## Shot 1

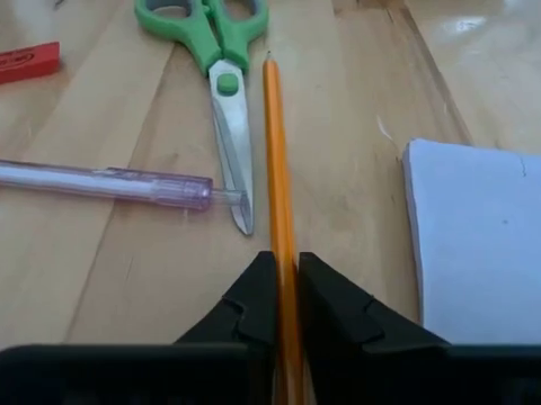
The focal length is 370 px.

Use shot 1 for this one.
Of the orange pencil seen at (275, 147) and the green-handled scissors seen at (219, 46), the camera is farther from the green-handled scissors.
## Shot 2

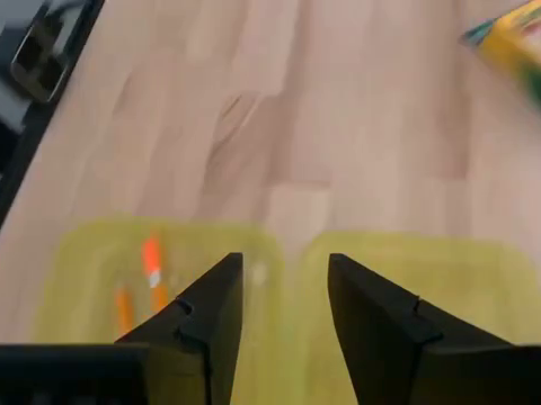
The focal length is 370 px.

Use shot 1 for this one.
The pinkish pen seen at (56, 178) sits 13.3 centimetres from the camera.
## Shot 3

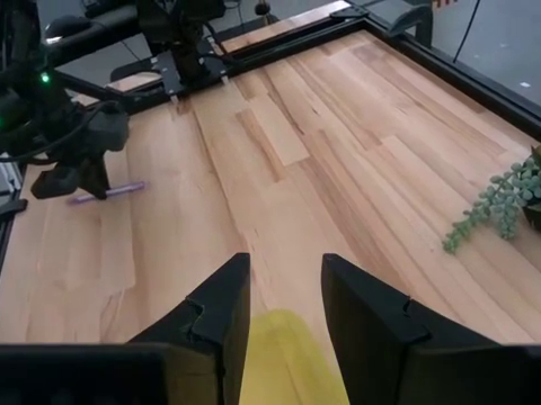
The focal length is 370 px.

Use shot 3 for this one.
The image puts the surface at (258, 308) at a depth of 38.3 centimetres.
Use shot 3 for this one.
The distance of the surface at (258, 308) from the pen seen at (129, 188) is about 30.3 centimetres.
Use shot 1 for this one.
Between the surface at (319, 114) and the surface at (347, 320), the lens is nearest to the surface at (347, 320).
